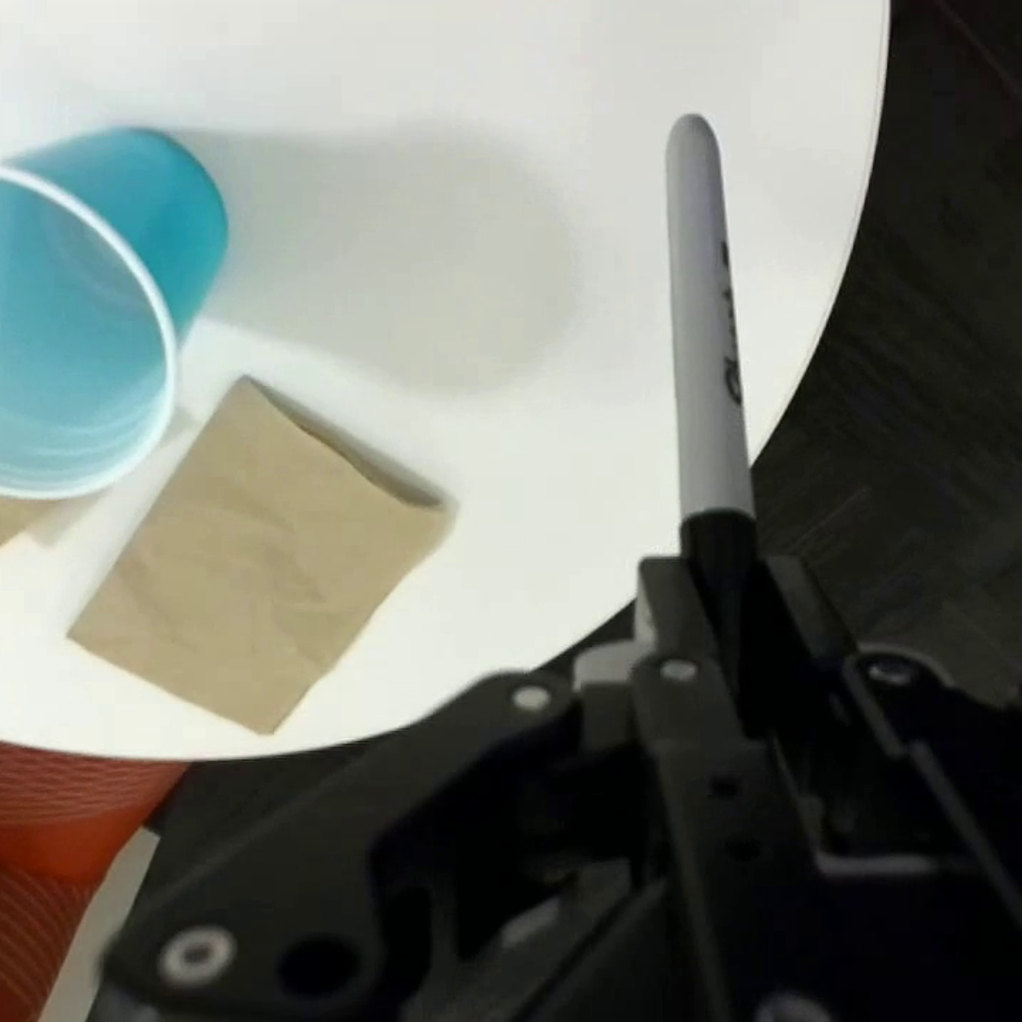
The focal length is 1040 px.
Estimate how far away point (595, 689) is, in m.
0.13
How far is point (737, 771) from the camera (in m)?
0.10
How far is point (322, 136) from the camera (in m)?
0.36
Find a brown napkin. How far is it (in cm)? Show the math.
Pixel: (260, 559)
Endpoints: (155, 498), (360, 633)
Size in pixels = √((360 - 155)² + (633 - 498)²) = 245 px
Actual size ≈ 10.7 cm
Depth = focal length × actual size / size in pixels = 1040 × 10.7 / 245 = 45.4 cm
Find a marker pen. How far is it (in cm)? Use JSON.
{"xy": [707, 320], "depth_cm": 18.4}
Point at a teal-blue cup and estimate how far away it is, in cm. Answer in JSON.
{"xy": [20, 320], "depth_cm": 34.2}
